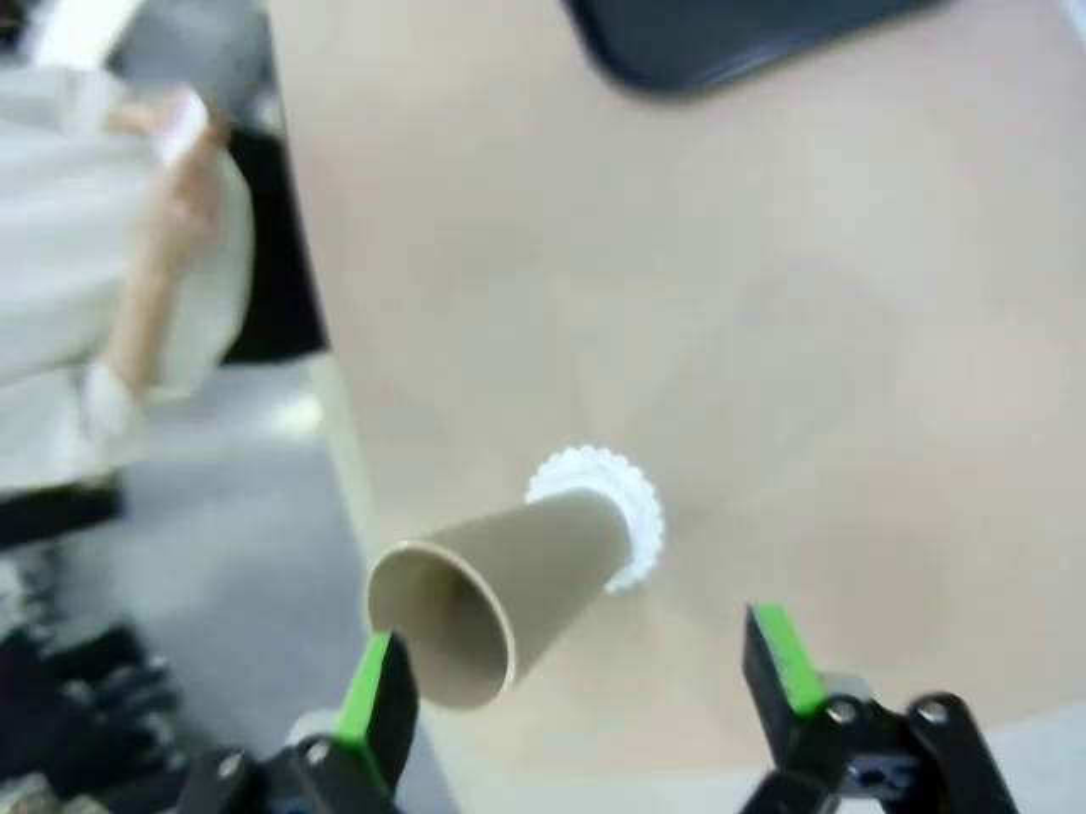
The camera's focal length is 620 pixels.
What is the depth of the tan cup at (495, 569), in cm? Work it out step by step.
Real size ≈ 6.8 cm
Opposite edges: (464, 525), (550, 644)
Size in pixels = sqrt((550 - 464)^2 + (644 - 525)^2) = 147 px
Depth = focal length * real size / size in pixels = 620 * 6.8 / 147 = 28.7 cm
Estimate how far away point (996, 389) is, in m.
0.27
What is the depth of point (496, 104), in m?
0.39
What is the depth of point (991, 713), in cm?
27.7
